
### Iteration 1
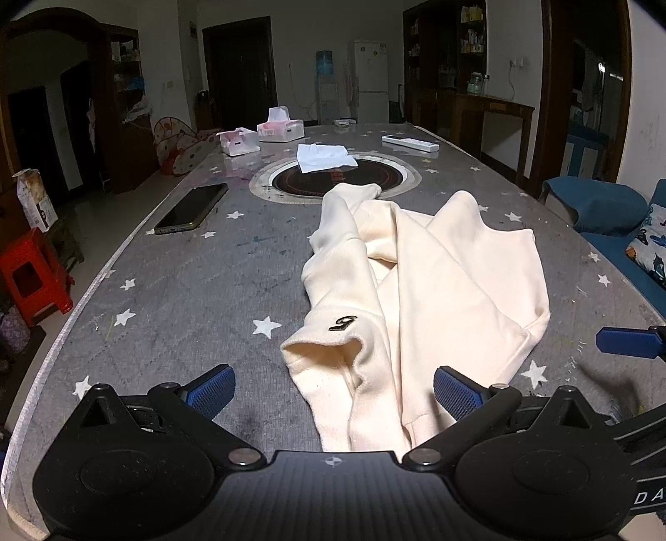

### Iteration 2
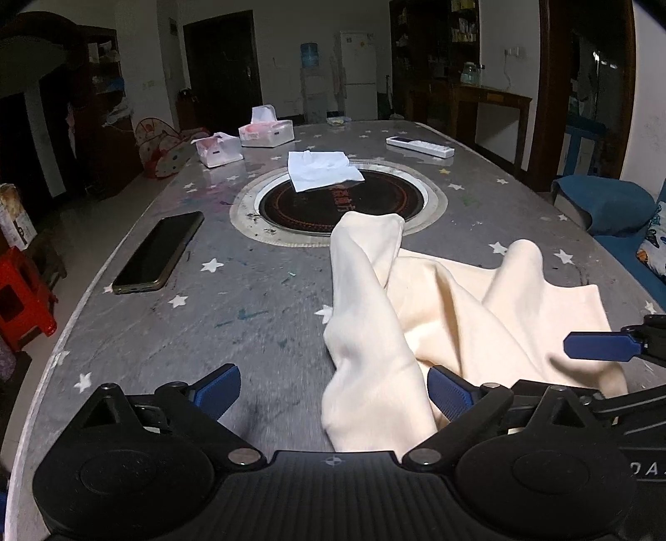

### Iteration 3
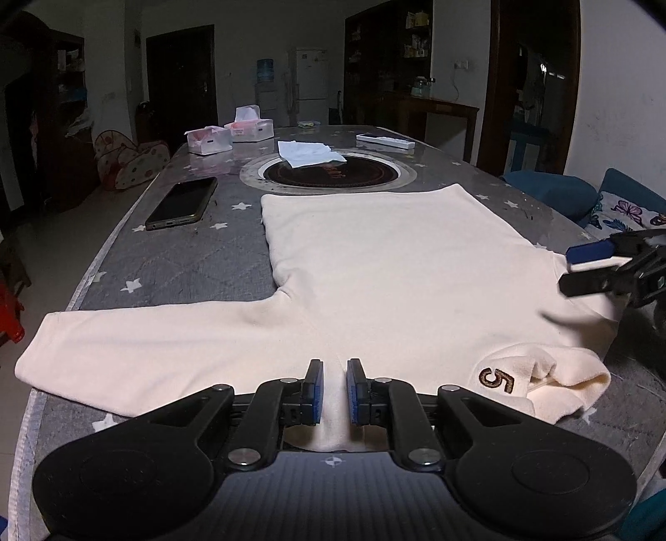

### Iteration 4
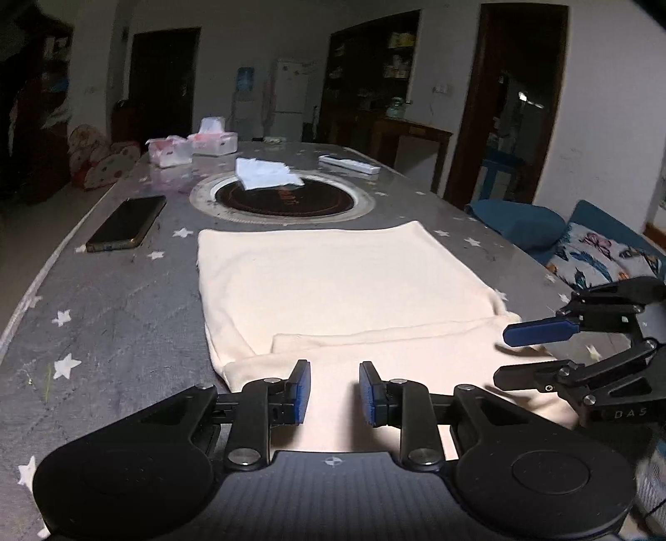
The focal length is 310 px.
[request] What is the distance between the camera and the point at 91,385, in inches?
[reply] 6.0 inches
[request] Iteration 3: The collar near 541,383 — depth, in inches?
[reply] 6.0 inches
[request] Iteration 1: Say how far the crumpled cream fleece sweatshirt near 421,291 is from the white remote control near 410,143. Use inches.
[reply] 23.1 inches
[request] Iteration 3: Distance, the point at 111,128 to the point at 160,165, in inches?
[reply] 45.4 inches
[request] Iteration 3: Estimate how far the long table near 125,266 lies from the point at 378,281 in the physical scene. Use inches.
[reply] 10.0 inches
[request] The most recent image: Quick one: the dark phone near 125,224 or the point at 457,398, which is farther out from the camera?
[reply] the dark phone near 125,224
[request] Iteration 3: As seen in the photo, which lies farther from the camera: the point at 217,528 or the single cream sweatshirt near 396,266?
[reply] the single cream sweatshirt near 396,266
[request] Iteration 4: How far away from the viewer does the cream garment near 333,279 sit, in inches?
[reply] 11.2 inches
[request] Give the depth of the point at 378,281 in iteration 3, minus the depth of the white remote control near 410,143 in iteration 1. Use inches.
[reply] -17.4 inches
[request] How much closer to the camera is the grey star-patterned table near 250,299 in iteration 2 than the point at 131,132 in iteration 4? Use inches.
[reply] 114.2 inches
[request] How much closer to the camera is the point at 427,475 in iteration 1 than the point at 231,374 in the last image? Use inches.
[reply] 4.4 inches
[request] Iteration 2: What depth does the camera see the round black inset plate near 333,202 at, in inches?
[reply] 16.6 inches
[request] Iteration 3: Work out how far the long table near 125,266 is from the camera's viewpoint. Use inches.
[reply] 10.5 inches
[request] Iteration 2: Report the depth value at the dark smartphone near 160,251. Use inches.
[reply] 13.0 inches
